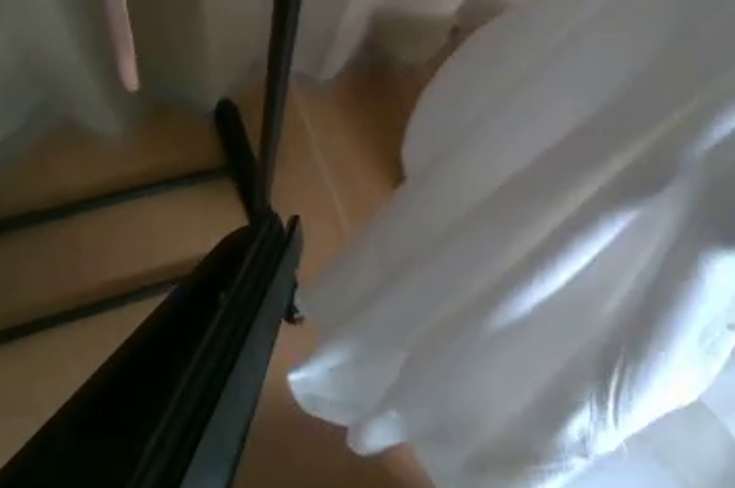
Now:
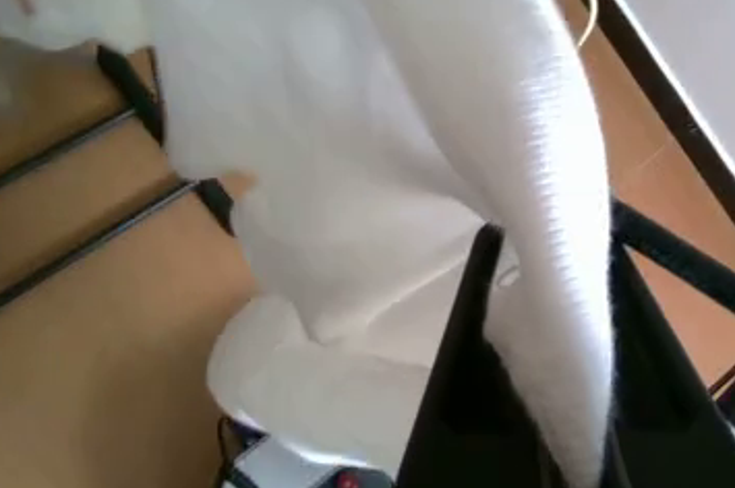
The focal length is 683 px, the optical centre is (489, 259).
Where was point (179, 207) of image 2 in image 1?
hidden
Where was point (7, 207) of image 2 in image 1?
[81, 233]
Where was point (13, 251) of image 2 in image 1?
[71, 278]
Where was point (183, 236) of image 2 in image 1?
hidden
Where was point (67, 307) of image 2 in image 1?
[102, 349]
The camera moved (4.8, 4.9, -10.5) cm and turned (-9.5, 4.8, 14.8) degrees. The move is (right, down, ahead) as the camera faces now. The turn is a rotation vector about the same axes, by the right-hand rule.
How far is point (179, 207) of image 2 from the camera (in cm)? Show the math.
Match in image 1: hidden, so can't triangulate
Depth ≈ 121.1 cm
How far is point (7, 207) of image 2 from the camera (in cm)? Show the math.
Match in image 1: (81, 233)
Lens distortion: small
With the camera's turn undone = (81, 233) rotated by (9.5, -4.8, -14.8) degrees = (-11, 235)
Disparity in y = 235 - 207 = 28 px
Pixels from centre = 235 - 259 = -24 px
Depth = (focal length · move down - pixels from centre · move ahead) / disparity = (683 · 4.9 - (-24) · (-10.5)) / 28 = (3346.7 - 252) / 28 = 3094.7 / 28 = 110.5 cm
